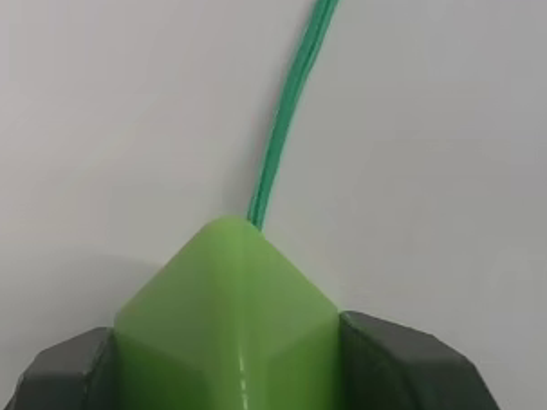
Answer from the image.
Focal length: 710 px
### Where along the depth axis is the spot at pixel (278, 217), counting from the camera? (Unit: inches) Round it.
4 inches

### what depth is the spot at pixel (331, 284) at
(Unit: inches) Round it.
4 inches

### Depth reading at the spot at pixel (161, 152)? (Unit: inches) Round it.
4 inches

